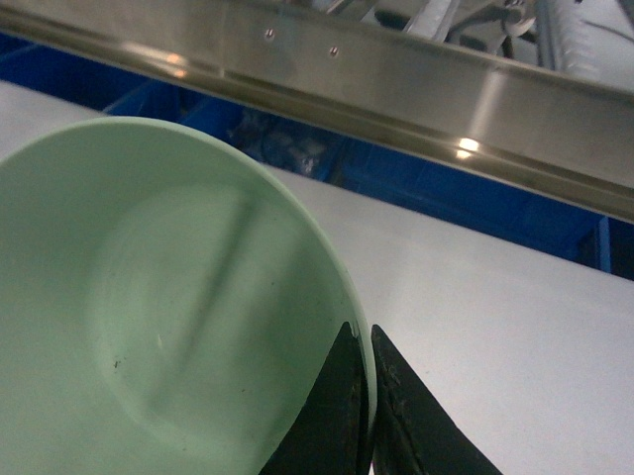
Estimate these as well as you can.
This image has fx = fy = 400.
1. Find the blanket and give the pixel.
I can't spot any blanket.
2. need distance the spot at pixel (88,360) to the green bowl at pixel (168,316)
33 millimeters
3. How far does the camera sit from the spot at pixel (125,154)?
99 millimeters
